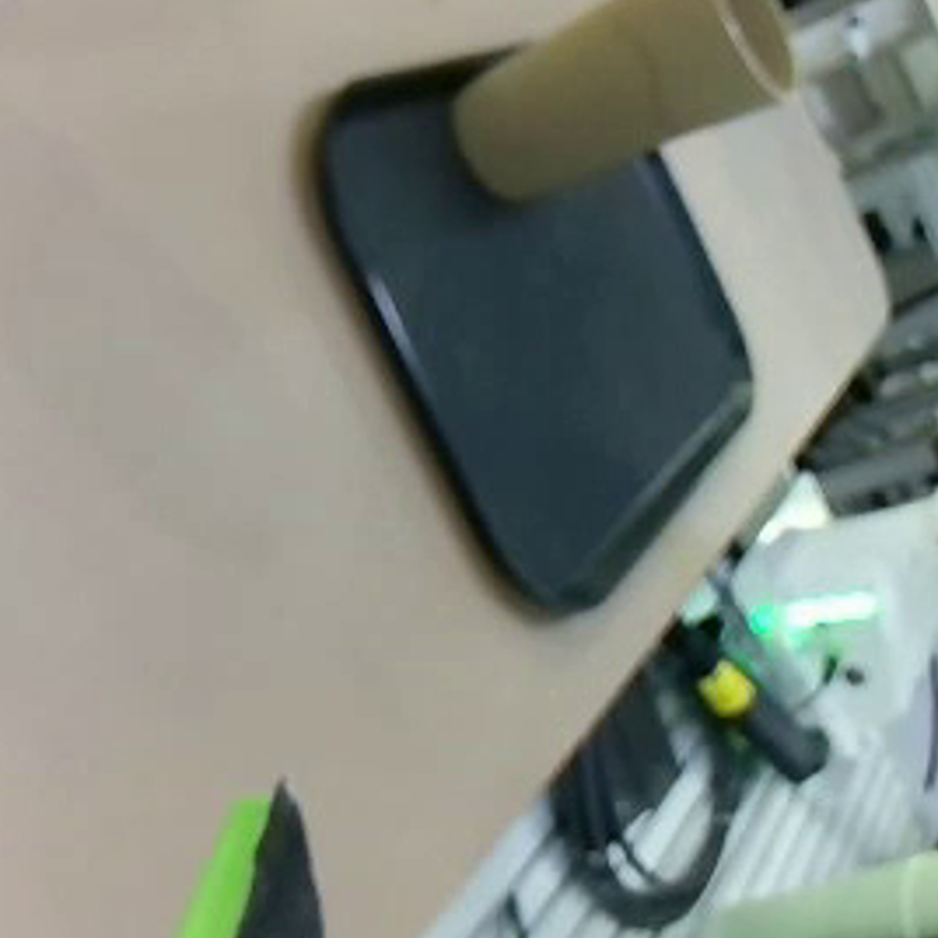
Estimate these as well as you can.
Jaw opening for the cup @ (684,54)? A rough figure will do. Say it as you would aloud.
Three inches.

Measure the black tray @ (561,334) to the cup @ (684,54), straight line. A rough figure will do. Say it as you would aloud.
Seven inches.

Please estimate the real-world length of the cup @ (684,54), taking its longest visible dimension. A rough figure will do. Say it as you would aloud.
Seven inches.

